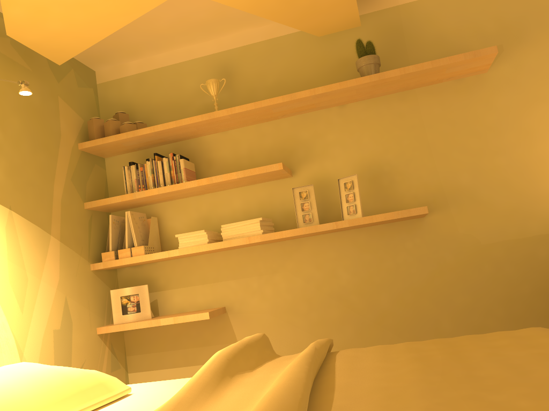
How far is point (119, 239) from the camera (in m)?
3.117
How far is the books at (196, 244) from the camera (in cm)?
302.7
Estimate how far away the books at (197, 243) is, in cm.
302.9
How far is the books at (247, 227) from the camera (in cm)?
295.7
